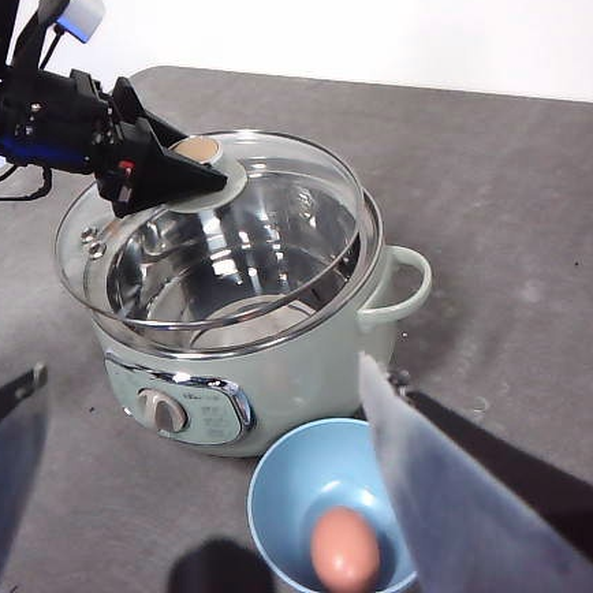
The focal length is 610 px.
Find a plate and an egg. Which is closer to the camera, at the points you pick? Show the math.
Plate: pixel (291, 496), depth ≈ 42.8 cm
Egg: pixel (347, 549), depth ≈ 38.0 cm
Depths: 38.0 < 42.8
Closer: egg
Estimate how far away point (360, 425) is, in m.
0.421
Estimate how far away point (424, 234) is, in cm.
63.0
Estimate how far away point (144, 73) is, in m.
1.124
